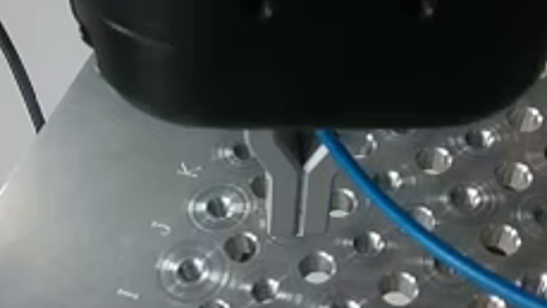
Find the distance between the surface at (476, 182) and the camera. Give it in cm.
19.1 centimeters
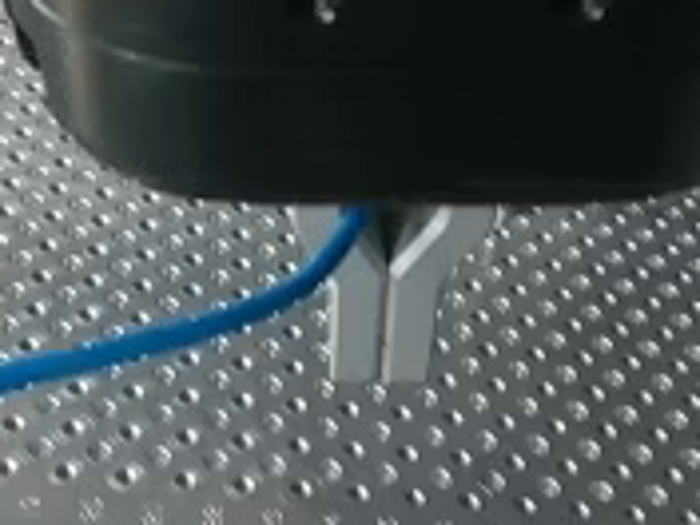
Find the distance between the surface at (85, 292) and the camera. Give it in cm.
47.0 centimeters
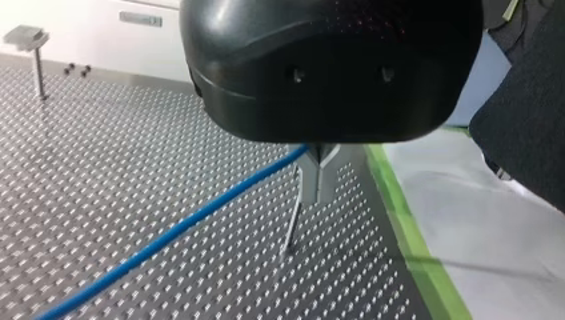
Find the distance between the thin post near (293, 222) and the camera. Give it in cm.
46.1 centimeters
